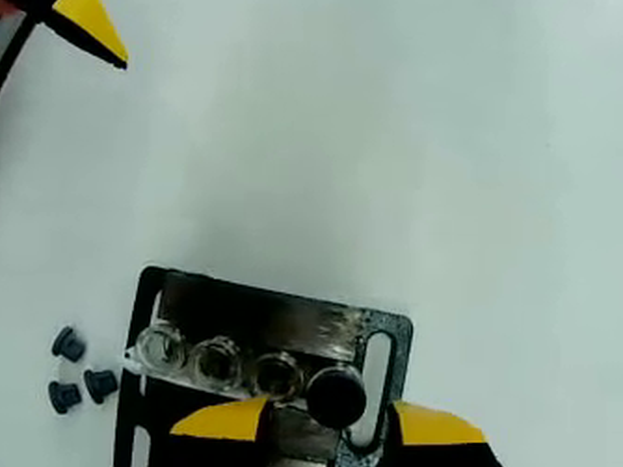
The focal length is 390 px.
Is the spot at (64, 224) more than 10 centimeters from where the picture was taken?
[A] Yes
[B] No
A
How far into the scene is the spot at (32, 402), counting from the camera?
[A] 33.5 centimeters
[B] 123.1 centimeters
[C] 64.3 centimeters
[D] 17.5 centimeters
D
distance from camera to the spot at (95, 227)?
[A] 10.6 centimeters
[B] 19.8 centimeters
B
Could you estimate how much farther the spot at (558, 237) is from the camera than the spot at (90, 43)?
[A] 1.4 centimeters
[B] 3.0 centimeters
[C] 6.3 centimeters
C
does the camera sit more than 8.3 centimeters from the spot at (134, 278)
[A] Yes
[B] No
A
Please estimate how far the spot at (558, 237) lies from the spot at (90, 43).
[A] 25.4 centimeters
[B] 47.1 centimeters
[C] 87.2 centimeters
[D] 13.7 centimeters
A
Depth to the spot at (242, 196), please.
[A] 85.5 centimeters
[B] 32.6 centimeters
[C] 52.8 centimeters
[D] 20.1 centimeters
D
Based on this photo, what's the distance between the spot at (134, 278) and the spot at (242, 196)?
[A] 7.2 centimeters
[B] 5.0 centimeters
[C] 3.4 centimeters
A
